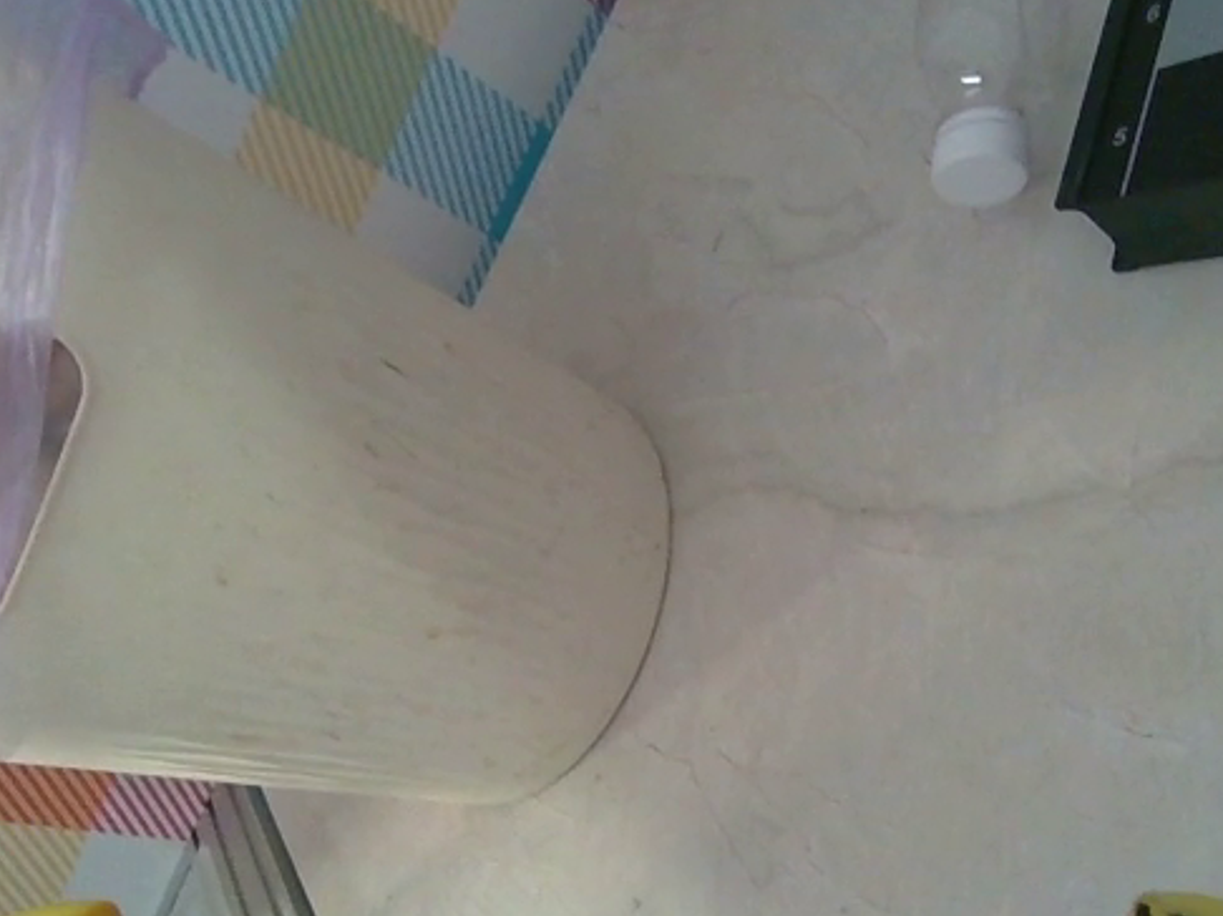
1. What's the camera depth reading for the white cap near (980,147) in inches? Number only.
12.8
2. the white cap near (980,147), width
(in inches) Number only.
1.2
